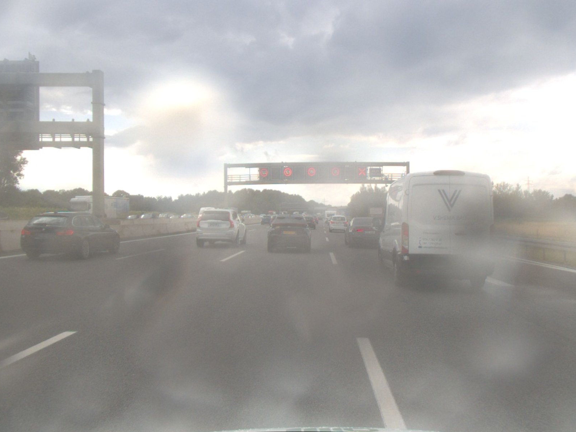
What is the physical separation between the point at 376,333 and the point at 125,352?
3186mm

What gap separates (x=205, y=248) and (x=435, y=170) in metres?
15.5

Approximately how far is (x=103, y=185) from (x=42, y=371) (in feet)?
106

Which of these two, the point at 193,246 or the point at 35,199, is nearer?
the point at 35,199

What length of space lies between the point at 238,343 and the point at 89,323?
247 centimetres

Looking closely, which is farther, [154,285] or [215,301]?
[154,285]

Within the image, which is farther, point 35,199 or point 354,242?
point 354,242

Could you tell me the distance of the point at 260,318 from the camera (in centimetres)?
867

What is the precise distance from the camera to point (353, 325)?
8216 millimetres

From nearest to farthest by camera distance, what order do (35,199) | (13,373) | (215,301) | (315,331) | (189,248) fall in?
(13,373), (315,331), (215,301), (35,199), (189,248)

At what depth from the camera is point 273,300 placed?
10.6 m

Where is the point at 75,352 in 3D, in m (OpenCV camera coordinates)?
(-2.34, 1.43, 6.47)

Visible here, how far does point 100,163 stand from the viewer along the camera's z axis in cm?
3644

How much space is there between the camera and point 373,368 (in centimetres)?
596

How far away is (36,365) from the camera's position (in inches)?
244

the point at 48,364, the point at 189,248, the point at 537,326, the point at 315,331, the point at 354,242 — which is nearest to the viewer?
the point at 48,364

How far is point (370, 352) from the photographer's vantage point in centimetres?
662

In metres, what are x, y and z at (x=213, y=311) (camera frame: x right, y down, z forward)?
(-1.21, 1.47, 9.47)

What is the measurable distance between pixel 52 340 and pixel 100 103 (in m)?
31.9

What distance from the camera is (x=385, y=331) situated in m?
7.87

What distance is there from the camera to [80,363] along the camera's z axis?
6148mm

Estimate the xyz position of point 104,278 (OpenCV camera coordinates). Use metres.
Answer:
(-4.35, 1.42, 13.91)

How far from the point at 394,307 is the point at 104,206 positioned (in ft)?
99.3
